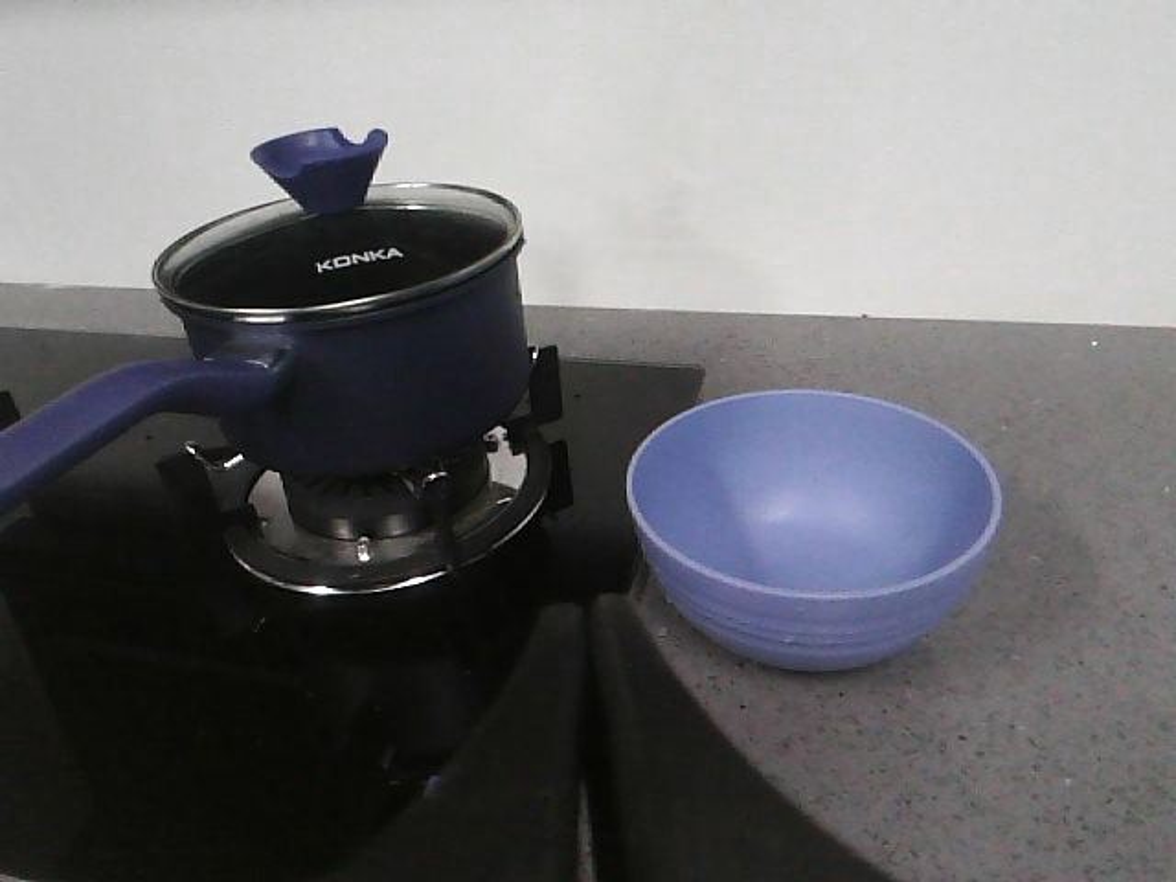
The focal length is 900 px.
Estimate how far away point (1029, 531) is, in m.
0.445
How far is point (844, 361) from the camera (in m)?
0.607
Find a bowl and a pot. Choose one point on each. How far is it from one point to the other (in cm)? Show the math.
Bowl: at (818, 524), depth ≈ 43.6 cm
Pot: at (357, 335), depth ≈ 37.4 cm
Gap in the image plane ≈ 22.4 cm
Depth gap = 43.6 − 37.4 = 6.2 cm
Total distance = √(gap in the image plane² + depth gap²) = √(22.4² + 6.2²) = 23.2 cm
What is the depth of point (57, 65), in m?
0.733
